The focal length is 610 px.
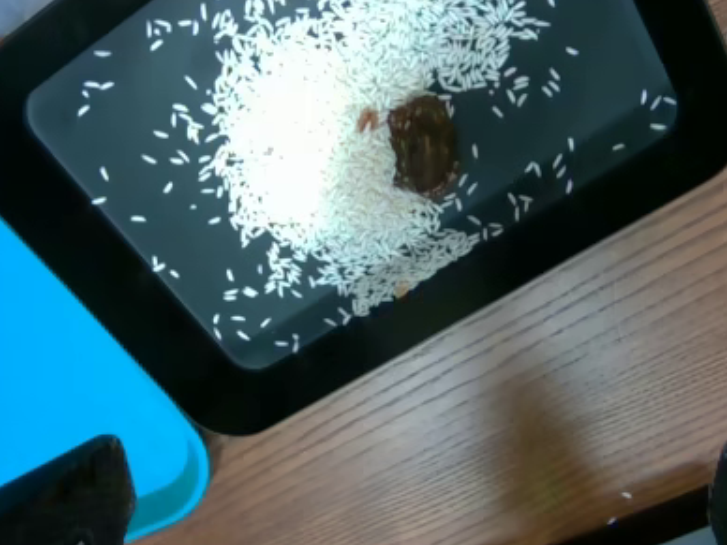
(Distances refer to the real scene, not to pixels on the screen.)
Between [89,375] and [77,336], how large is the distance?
0.023m

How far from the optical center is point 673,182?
0.793ft

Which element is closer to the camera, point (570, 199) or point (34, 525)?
point (34, 525)

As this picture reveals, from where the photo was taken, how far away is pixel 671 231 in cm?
28.2

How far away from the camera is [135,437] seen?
34.3 cm

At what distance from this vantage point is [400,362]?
31.9 cm

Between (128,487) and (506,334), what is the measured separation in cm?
23.6

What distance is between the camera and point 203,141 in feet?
0.899

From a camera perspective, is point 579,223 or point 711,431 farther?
point 711,431

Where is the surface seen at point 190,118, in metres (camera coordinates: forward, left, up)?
(0.271, 0.075, 0.067)

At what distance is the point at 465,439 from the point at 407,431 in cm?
3.3

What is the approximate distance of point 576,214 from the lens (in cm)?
26.8

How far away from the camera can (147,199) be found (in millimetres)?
288

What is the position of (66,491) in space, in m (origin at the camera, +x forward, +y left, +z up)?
(0.084, 0.038, -0.028)

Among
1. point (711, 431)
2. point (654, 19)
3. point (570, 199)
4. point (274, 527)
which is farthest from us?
point (274, 527)

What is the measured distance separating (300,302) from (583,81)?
6.59 inches

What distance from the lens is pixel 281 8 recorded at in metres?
0.249

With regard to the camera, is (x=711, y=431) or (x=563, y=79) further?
(x=711, y=431)

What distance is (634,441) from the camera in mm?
334

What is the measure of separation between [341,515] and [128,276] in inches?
7.27

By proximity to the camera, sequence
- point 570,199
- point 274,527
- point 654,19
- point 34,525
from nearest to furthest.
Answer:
point 34,525, point 654,19, point 570,199, point 274,527

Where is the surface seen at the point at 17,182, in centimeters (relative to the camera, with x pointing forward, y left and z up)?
(26.3, 14.2, 3.8)

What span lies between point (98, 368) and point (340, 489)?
147 millimetres
